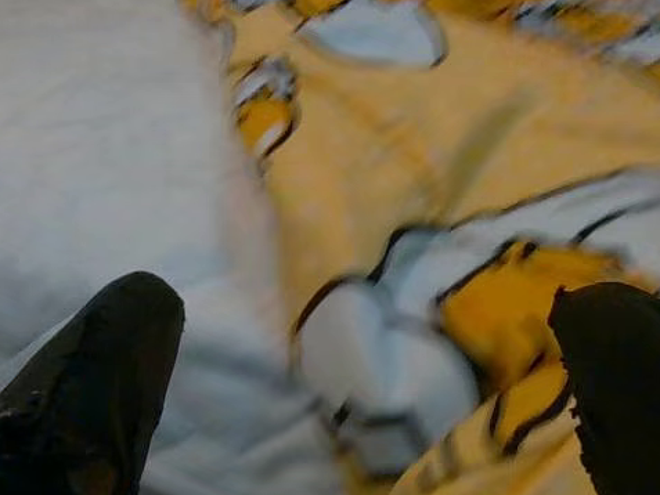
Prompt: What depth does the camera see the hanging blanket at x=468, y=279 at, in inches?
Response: 12.0 inches

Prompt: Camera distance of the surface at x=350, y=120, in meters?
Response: 0.374 meters

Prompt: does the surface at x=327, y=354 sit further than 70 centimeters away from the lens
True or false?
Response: False

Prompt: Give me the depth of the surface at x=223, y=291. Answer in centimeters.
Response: 34.7 centimeters

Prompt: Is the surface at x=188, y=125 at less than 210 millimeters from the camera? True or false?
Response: False

